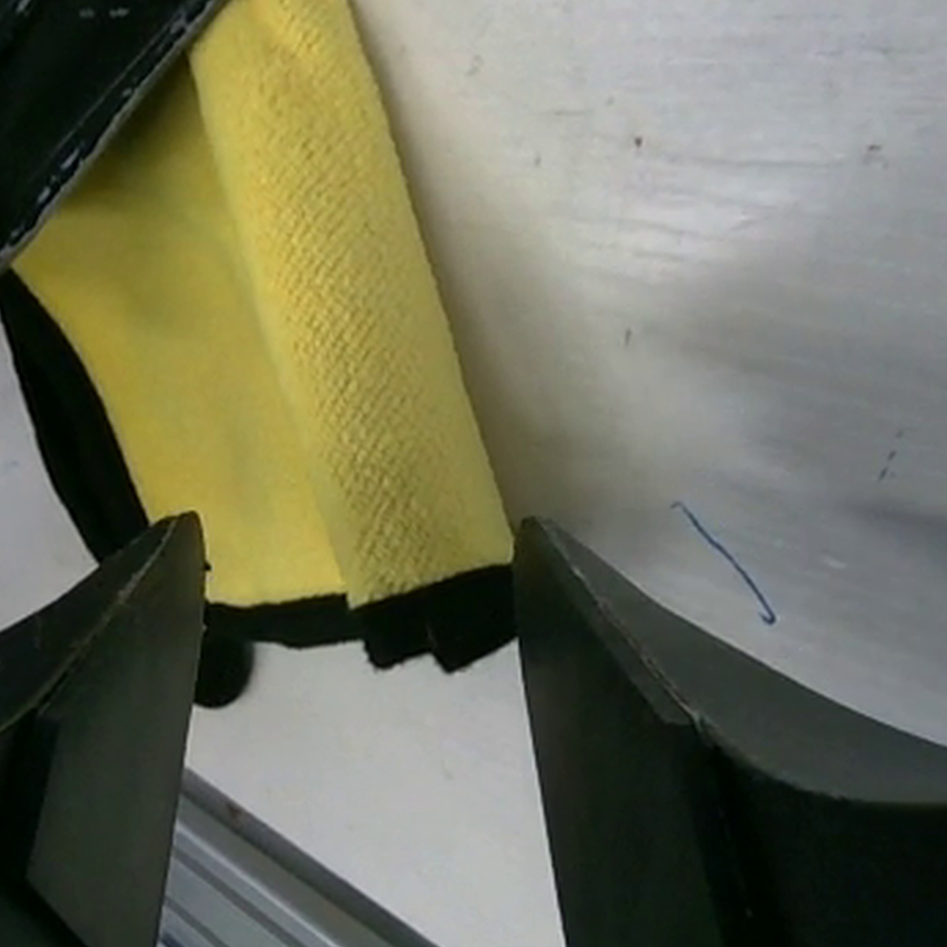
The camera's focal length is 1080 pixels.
### Figure out the distance from the fingertips to the yellow cloth seen at <245, 360>. (Unit: cm) Round it. Use a full sentence.
The distance from the fingertips to the yellow cloth seen at <245, 360> is 8 cm.

